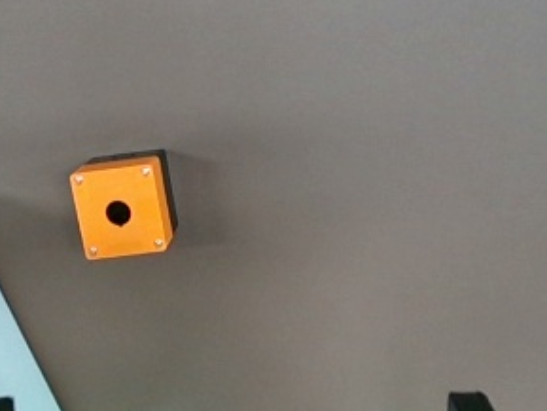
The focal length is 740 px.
Roughly how far is the spot at [50, 266] from the spot at [254, 78] in the actual scene? (Unit: metres) Digits only. Answer: 0.269
For this image, determine the depth of the spot at [290, 108]. (Unit: metres) Digits only. Answer: 0.657
At what distance from the camera does the spot at [445, 82] appear? (Unit: metres) Digits only. Answer: 0.642
distance camera the spot at [540, 249]
(Unit: metres) Digits only. Answer: 0.684
Now find how far the spot at [540, 249] is from the spot at [290, 108]. (Unit: metres) Digits only. Answer: 0.267
Depth to the spot at [523, 275], please. (Unit: metres) Digits only. Answer: 0.692
What's the distance between the spot at [445, 82] and the spot at [301, 232]? (Unit: metres) Digits only. Answer: 0.190
I'd like the distance from the camera to the spot at [301, 232]. (Unit: metres) Digits only. Answer: 0.691
